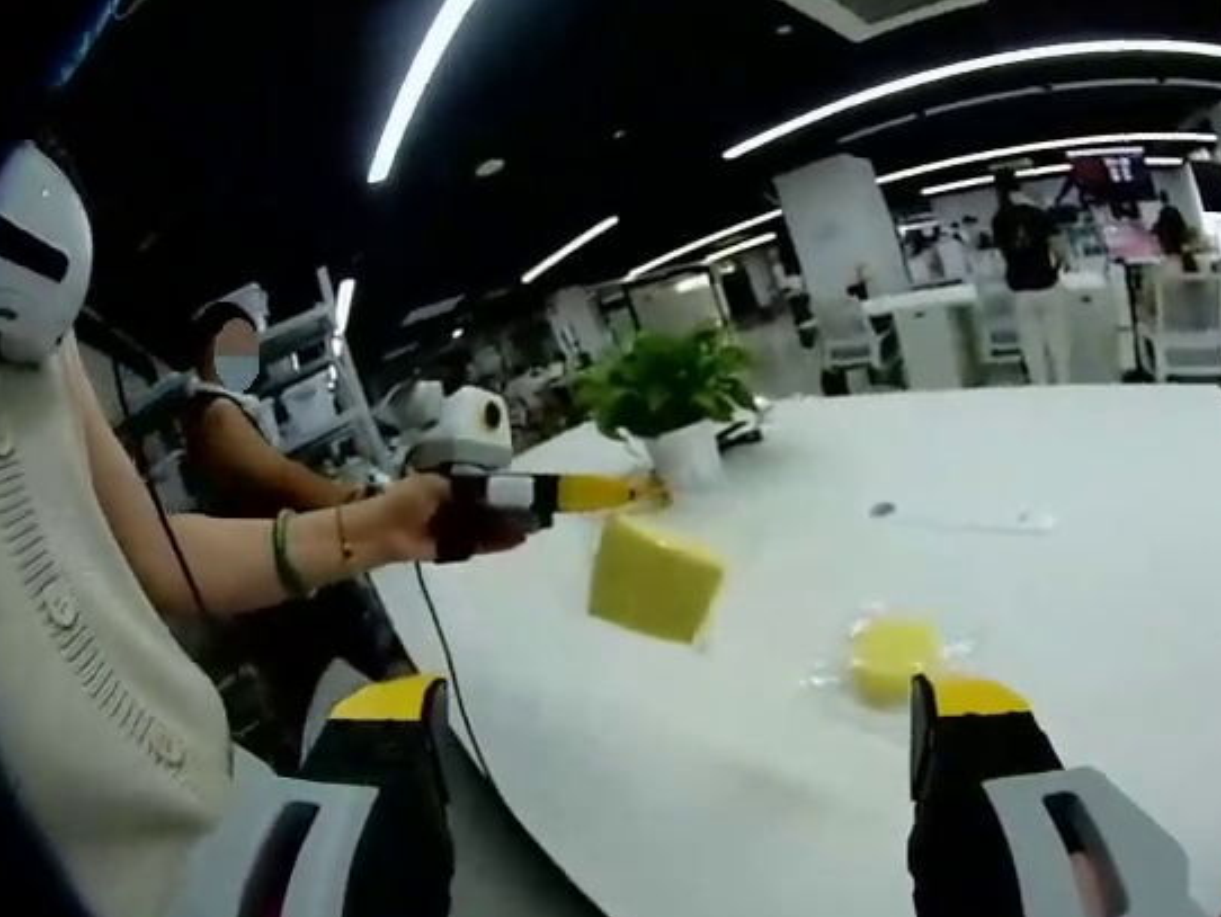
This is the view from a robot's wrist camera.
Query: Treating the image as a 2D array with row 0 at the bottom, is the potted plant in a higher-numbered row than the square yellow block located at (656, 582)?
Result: yes
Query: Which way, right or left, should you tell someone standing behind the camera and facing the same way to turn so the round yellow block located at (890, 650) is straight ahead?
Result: right
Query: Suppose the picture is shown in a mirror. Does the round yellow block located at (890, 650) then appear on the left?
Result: yes
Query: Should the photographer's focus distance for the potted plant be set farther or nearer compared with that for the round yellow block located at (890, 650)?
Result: farther
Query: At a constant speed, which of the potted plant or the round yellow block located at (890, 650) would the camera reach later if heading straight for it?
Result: the potted plant
